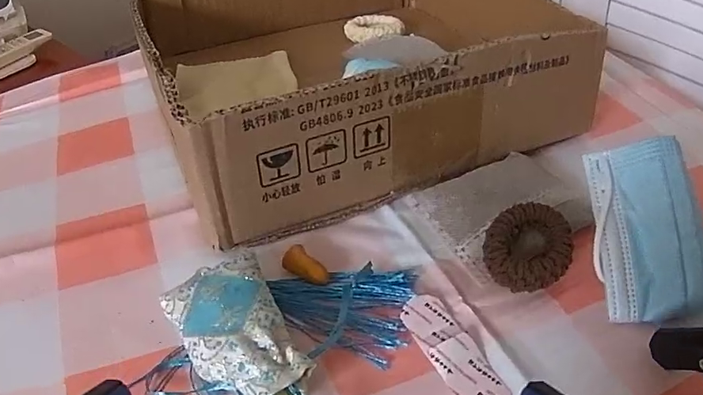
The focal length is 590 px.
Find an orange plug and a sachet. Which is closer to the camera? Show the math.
Orange plug: at (305, 263), depth ≈ 27.7 cm
Sachet: at (237, 333), depth ≈ 23.1 cm
Compare the depths: 23.1 < 27.7
Answer: sachet
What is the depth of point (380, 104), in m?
0.276
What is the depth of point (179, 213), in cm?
32.4
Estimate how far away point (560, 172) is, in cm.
33.5
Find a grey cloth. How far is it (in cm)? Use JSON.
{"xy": [522, 191], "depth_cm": 29.7}
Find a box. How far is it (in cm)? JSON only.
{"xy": [380, 159], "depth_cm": 29.7}
